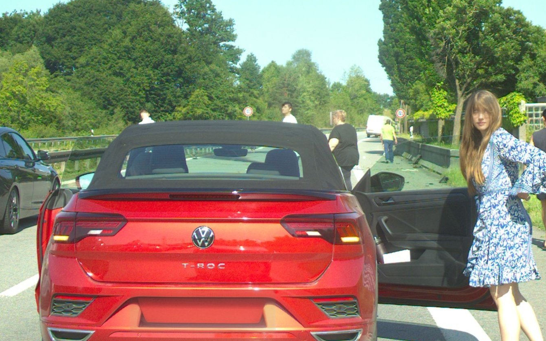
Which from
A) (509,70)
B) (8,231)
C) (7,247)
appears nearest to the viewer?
(7,247)

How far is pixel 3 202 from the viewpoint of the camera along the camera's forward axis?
18108 millimetres

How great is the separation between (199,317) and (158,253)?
15.2 inches

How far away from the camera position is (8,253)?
16160mm

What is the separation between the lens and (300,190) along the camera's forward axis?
22.9 feet

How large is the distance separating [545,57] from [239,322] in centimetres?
4774

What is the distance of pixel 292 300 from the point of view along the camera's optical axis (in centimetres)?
680

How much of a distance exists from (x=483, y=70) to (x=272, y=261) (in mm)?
48251

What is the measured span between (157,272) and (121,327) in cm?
32

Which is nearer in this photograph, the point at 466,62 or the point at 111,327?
the point at 111,327

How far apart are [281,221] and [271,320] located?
483 mm

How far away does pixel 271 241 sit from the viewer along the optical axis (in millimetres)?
6851

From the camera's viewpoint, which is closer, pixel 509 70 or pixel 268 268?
pixel 268 268

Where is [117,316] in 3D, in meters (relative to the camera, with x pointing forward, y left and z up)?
(6.86, 0.76, -0.71)

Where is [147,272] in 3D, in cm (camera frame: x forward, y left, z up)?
(687, 61, -50)

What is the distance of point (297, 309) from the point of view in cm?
678

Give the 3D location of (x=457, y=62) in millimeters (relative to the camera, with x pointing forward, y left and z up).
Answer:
(54433, -7225, 4216)

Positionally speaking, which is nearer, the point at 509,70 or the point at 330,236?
the point at 330,236

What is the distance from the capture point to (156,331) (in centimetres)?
683

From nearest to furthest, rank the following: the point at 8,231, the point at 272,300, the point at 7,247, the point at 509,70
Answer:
1. the point at 272,300
2. the point at 7,247
3. the point at 8,231
4. the point at 509,70

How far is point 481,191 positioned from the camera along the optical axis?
8113 mm

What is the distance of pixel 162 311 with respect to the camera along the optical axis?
22.5ft

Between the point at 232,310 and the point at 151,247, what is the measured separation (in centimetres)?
50
